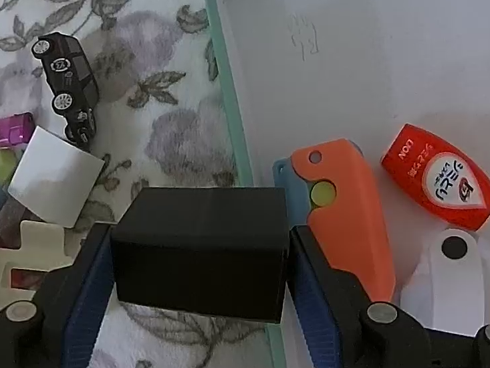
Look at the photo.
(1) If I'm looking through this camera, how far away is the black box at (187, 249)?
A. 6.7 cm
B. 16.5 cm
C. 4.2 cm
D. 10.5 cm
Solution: D
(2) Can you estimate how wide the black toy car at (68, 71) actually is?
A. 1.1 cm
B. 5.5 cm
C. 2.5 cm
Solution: C
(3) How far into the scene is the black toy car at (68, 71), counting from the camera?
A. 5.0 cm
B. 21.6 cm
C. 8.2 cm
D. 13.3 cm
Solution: B
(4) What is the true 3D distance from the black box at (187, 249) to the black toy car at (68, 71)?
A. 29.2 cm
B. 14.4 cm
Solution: B
